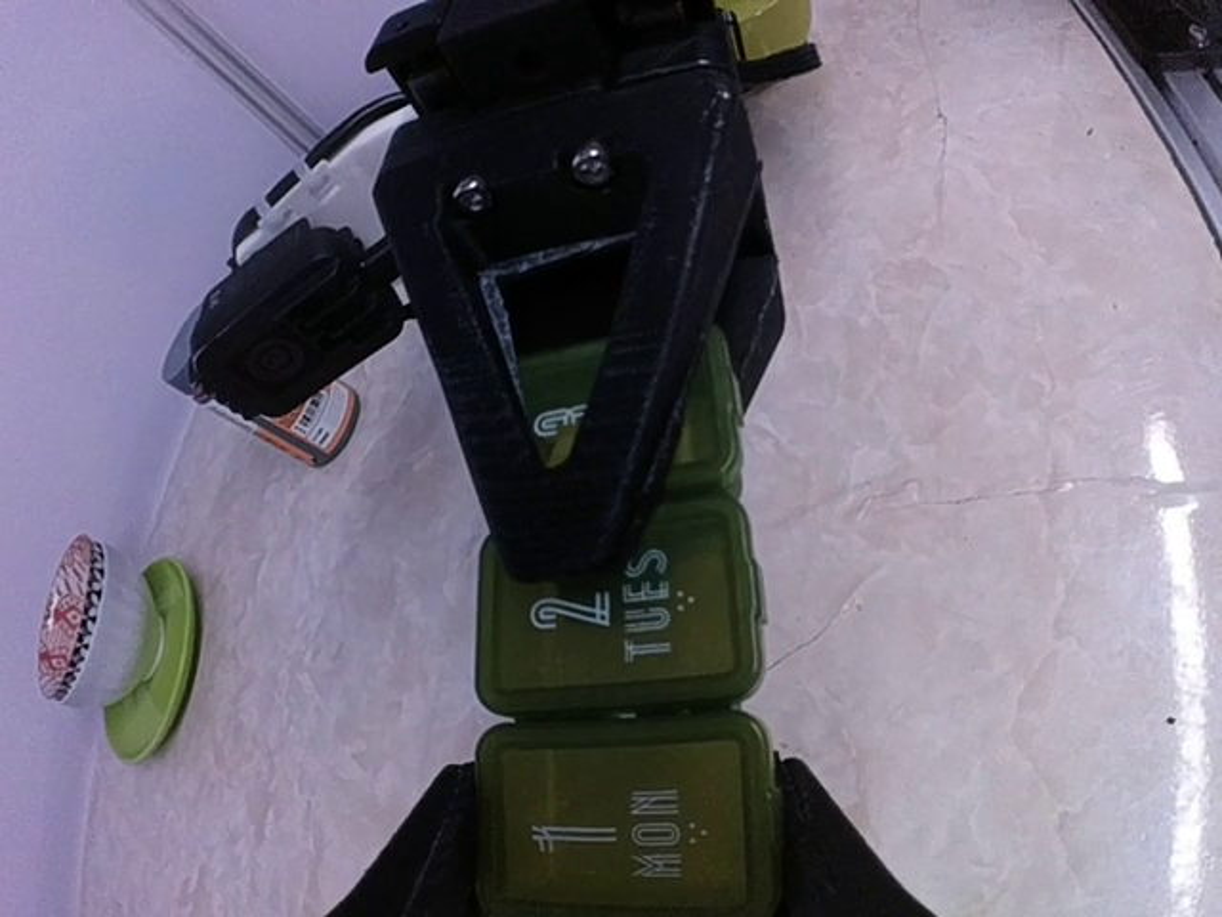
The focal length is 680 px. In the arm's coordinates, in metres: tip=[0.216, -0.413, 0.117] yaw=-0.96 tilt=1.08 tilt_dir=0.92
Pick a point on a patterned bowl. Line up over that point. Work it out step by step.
Patterned bowl: at (100, 644)
Spot straight below the gripper: (621, 793)
Error right in the image ≈ -0.390 m
Error up in the image ≈ 0.068 m
Image right, in the arm's axes = (cos(yaw), sin(yaw)) = (cos(-0.96), sin(-0.96)) = (0.574, -0.819)
Image up, in the arm's axes = (-sin(yaw), cos(yaw)) = (0.819, 0.574)
Move = error right · image right + error up · image up = -0.390 · (0.574, -0.819) + 0.068 · (0.819, 0.574) = (-0.168, 0.358) m
Goal = tip + move = (0.216, -0.413) + (-0.168, 0.358) = (0.048, -0.055) m
Length of the move = √((-0.168)² + 0.358²) = 0.395 m
Already lined up (within 0.02 m)? 0.395 ≥ 0.02, so no
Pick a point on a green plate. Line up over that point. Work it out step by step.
Green plate: at (142, 721)
Spot straight below the gripper: (621, 793)
Error right in the image ≈ -0.430 m
Error up in the image ≈ 0.033 m
Image right, in the arm's axes = (cos(yaw), sin(yaw)) = (cos(-0.96), sin(-0.96)) = (0.574, -0.819)
Image up, in the arm's axes = (-sin(yaw), cos(yaw)) = (0.819, 0.574)
Move = error right · image right + error up · image up = -0.430 · (0.574, -0.819) + 0.033 · (0.819, 0.574) = (-0.220, 0.371) m
Goal = tip + move = (0.216, -0.413) + (-0.220, 0.371) = (-0.004, -0.042) m
Length of the move = √((-0.220)² + 0.371²) = 0.431 m
Already lined up (within 0.02 m)? 0.431 ≥ 0.02, so no
